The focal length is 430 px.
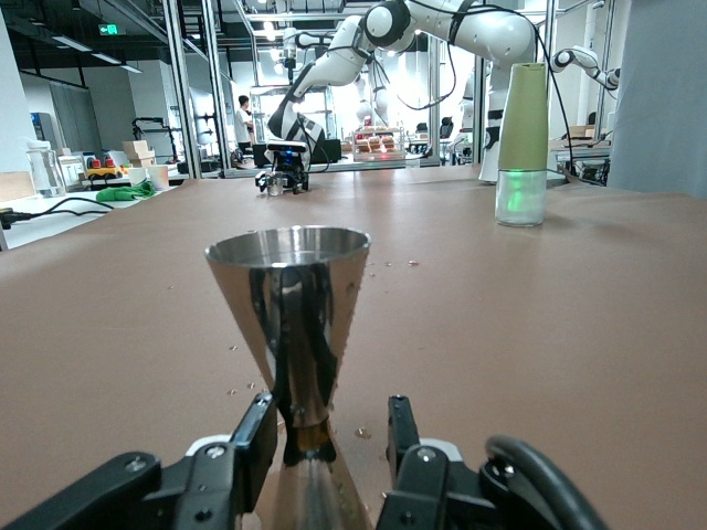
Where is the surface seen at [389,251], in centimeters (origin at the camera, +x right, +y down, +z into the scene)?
(4.2, -2.4, 55.4)

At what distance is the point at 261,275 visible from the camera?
0.356 feet

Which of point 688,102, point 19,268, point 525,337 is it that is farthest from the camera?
point 688,102

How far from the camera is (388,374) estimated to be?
0.271 m

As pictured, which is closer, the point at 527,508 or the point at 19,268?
the point at 527,508

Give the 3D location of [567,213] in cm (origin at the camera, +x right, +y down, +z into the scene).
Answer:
(35.4, -9.4, 71.7)

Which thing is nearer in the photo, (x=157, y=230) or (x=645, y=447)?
(x=645, y=447)

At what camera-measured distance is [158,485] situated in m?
0.107

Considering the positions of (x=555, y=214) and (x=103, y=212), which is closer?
(x=555, y=214)

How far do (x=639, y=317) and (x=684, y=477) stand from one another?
0.579ft

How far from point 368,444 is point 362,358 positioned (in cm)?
8.7

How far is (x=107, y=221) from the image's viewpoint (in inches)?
35.13

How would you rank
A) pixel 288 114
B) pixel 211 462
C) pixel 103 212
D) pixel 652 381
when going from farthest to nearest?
1. pixel 288 114
2. pixel 103 212
3. pixel 652 381
4. pixel 211 462

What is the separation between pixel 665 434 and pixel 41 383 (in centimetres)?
36.6

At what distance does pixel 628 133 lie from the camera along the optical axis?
1768 millimetres

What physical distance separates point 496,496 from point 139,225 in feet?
2.850

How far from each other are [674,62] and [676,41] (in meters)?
0.068

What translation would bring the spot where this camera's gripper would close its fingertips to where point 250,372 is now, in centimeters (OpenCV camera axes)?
(-6.0, 0.5, 11.6)

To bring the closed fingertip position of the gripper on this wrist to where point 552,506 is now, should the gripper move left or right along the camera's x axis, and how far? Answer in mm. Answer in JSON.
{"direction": "right", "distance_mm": 53}

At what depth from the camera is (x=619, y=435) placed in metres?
0.206

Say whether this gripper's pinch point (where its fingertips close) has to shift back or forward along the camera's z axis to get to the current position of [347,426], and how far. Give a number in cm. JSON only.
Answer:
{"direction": "forward", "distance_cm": 6.0}

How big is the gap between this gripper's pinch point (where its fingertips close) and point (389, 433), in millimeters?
27

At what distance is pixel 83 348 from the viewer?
1.075 ft

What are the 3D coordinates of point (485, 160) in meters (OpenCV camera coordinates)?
(0.348, -0.295, 1.155)

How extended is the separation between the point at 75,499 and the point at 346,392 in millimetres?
170

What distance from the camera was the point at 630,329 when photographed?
310mm

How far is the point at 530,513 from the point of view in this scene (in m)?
0.094
